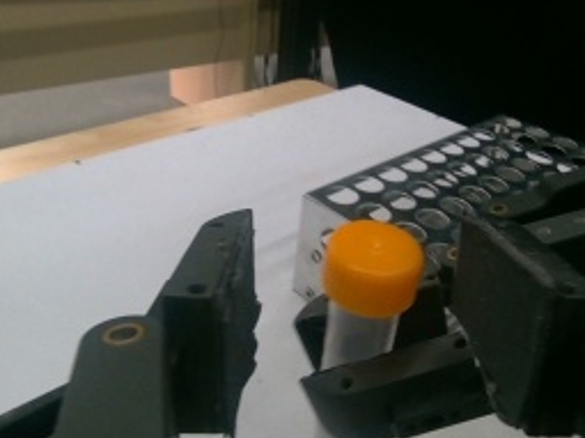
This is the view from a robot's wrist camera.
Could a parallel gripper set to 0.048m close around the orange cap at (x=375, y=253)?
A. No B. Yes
B
